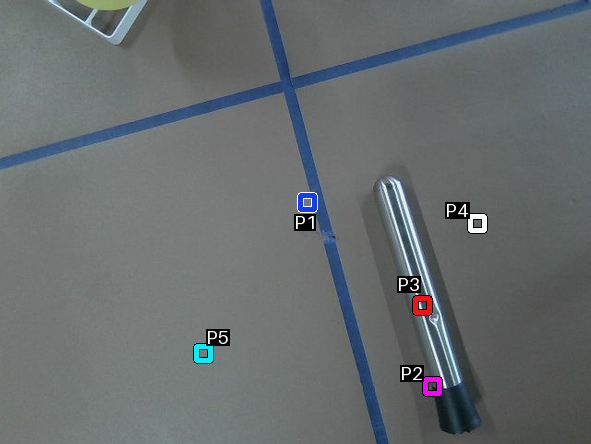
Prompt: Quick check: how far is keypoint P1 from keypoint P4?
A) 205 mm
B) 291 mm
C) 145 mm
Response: C) 145 mm

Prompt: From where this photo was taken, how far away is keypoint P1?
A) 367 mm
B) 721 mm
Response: A) 367 mm

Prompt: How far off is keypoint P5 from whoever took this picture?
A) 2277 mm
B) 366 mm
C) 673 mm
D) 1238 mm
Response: B) 366 mm

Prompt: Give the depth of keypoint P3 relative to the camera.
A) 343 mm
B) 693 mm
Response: A) 343 mm

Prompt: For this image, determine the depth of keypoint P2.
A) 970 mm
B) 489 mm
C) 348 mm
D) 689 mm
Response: C) 348 mm

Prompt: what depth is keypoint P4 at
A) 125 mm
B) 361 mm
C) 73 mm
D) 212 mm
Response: B) 361 mm

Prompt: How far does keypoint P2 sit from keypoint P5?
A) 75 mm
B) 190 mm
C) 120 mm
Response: B) 190 mm

